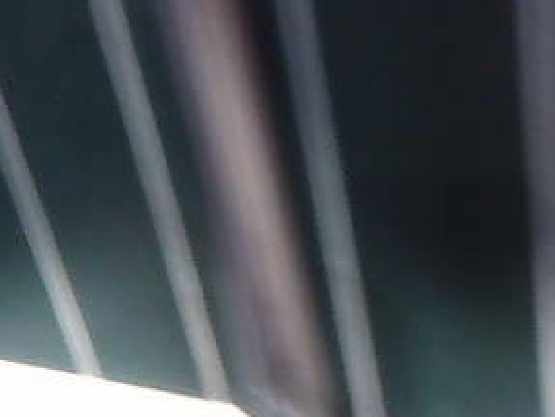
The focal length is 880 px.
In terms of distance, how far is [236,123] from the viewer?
0.746ft

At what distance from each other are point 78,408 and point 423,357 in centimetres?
18.4

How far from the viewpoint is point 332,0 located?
28.9 centimetres

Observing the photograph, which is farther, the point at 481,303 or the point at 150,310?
the point at 150,310

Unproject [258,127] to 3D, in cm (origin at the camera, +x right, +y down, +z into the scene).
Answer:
(-0.5, -2.1, 23.1)

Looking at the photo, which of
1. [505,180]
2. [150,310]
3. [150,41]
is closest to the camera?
[505,180]

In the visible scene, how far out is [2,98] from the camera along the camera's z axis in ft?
1.233

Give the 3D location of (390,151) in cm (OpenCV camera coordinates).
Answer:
(3.8, -1.9, 30.2)

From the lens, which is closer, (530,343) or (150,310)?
(530,343)

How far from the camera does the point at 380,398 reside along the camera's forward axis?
355 millimetres

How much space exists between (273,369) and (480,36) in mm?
117

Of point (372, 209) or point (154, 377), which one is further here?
point (154, 377)

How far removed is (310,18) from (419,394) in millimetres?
150

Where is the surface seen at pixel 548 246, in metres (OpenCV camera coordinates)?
(0.088, 0.013, 0.292)

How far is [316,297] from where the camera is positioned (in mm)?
261

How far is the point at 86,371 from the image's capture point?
1.417 feet

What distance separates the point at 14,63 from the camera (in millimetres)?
364

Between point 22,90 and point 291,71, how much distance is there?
0.125 m

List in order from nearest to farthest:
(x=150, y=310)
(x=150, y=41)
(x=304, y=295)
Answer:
1. (x=304, y=295)
2. (x=150, y=41)
3. (x=150, y=310)

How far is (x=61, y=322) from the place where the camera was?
42.3 cm

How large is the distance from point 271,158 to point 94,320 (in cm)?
20.4

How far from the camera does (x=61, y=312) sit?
42.0 cm

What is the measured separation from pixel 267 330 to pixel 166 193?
116mm
